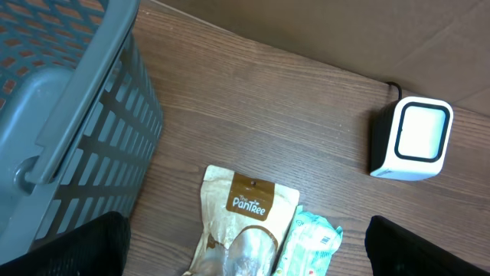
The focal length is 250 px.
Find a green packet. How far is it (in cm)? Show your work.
Location: (314, 240)
Edge pixels: (286, 240), (331, 256)
Span in the image = √((331 − 286)² + (256 − 240)²) = 48 px
True span ≈ 7.3 cm
Distance = focal length × true span / span in the image = 250 × 7.3 / 48 = 38.0 cm
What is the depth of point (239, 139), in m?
0.424
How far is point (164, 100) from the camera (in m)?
0.432
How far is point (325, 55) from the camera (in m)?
0.450
